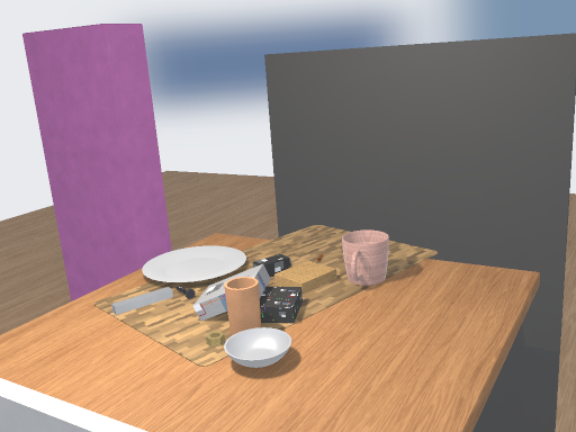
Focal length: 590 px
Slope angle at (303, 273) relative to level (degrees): 0
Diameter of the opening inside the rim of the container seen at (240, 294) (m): 0.05
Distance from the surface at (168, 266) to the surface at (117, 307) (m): 0.23
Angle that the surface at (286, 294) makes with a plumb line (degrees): 90
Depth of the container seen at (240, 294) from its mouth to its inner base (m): 0.09
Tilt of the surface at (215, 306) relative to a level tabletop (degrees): 90
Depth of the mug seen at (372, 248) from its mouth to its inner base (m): 0.08
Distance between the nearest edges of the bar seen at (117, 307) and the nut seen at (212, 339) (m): 0.21
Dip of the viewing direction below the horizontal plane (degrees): 16
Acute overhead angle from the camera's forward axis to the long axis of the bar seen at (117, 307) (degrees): 55
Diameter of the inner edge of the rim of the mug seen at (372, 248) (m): 0.09
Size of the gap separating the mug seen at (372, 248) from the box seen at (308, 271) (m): 0.02
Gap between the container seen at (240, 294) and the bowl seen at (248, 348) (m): 0.01
